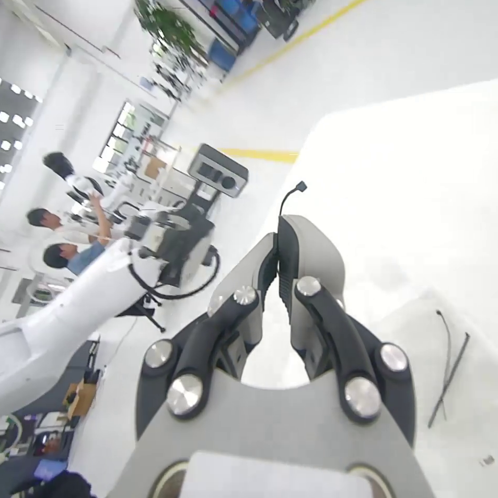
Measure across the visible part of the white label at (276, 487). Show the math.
Actual size ≈ 3.6 cm
Edges: (182, 487), (370, 487)
Size in pixels = 370 - 182 = 188 px
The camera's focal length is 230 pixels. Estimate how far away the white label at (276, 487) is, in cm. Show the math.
Depth = focal length × actual size / size in pixels = 230 × 3.6 / 188 = 4.4 cm
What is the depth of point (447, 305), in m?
0.246
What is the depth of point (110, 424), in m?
2.532
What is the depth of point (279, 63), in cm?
294.4
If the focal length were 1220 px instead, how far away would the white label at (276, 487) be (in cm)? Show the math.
Depth = focal length × actual size / size in pixels = 1220 × 3.6 / 188 = 23.4 cm
